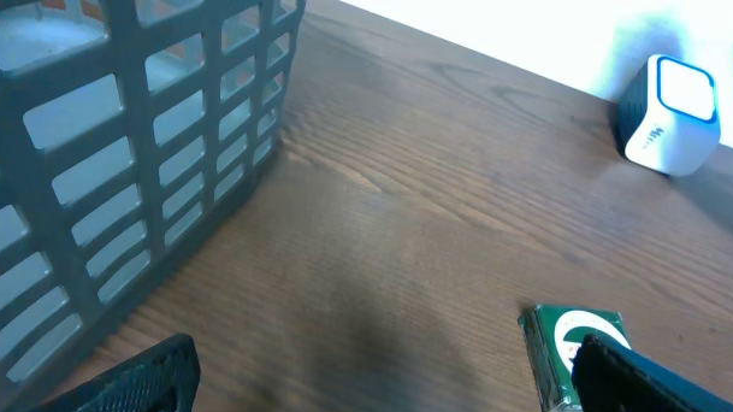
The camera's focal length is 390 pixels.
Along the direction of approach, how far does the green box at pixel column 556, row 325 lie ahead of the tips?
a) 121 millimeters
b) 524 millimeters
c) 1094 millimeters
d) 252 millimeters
a
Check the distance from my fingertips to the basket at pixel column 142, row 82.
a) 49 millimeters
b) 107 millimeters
b
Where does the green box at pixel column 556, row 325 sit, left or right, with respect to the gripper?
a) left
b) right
b
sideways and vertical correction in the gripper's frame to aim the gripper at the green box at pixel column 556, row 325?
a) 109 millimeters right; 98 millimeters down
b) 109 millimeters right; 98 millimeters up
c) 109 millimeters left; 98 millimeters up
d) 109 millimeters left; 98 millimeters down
a
